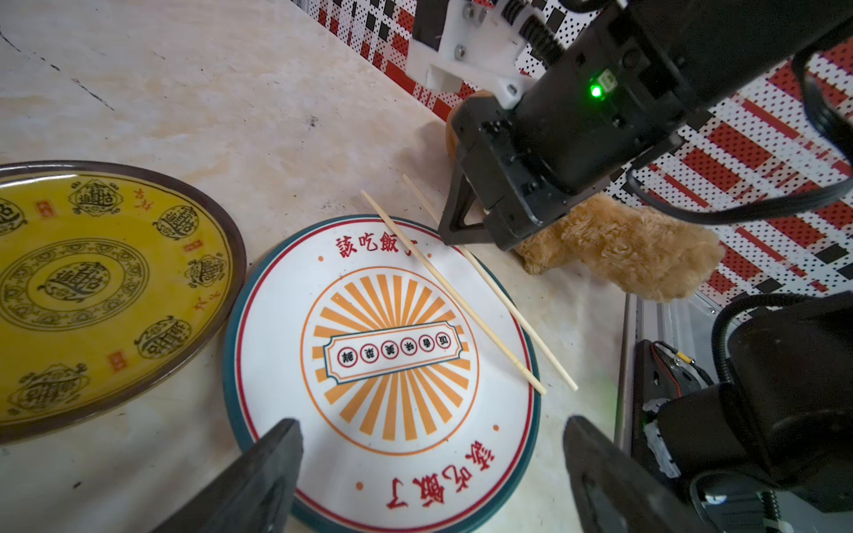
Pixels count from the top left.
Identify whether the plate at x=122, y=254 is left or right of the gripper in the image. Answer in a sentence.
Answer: With the gripper as reference, the plate at x=122, y=254 sits to the left.
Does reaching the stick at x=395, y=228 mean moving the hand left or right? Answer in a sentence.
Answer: From the hand's current position, the stick at x=395, y=228 is to the left.
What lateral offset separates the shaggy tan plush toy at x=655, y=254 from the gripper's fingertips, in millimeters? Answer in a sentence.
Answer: The side offset from the fingertips to the shaggy tan plush toy at x=655, y=254 works out to 170 mm to the right.
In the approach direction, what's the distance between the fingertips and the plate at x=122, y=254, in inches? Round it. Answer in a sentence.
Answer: Looking down the gripper's axis, the fingertips are behind the plate at x=122, y=254 by 4 in.
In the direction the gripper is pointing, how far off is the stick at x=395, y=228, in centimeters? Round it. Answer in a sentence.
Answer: The remaining forward travel before the fingers are even with the stick at x=395, y=228 is 17 cm.
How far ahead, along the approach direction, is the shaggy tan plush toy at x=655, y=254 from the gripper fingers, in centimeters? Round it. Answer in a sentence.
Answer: In the gripper's forward direction, the gap from the tips to the shaggy tan plush toy at x=655, y=254 measures 14 cm.
